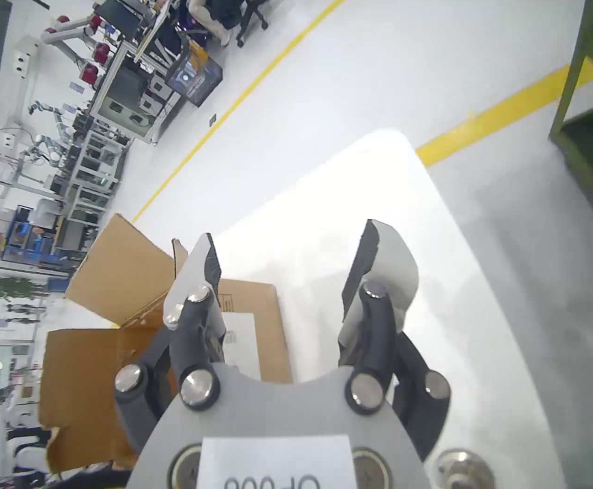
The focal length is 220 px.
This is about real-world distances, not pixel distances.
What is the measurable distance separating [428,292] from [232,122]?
210.5cm

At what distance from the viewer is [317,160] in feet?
4.023

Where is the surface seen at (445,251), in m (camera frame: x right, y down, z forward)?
(0.172, 0.009, 0.259)

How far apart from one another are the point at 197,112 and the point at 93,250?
274.8cm

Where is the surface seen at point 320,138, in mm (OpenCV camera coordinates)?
(127, -600, 1247)

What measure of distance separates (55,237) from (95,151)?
1.798 meters

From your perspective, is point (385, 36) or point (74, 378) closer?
point (74, 378)

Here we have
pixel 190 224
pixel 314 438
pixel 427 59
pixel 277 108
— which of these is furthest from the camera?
pixel 190 224

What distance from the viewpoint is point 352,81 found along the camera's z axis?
1188 millimetres

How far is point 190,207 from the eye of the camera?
203.9cm

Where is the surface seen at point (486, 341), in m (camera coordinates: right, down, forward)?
(0.190, 0.098, 0.220)

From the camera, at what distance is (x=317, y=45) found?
1.420 m

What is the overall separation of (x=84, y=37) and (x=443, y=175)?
13.648 feet

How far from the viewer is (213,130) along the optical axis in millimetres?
2072

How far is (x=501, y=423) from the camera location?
19.7 centimetres

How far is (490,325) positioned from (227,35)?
3.315 meters

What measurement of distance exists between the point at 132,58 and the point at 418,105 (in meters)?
3.453

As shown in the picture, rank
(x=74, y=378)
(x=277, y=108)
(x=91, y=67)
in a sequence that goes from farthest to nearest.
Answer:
(x=91, y=67)
(x=277, y=108)
(x=74, y=378)

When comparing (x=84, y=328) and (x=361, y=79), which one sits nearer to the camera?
(x=84, y=328)

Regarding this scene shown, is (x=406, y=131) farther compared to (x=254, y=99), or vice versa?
(x=254, y=99)

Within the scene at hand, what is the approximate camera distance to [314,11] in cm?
151.7

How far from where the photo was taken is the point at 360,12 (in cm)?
124.5

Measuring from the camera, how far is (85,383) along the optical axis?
1.253 feet
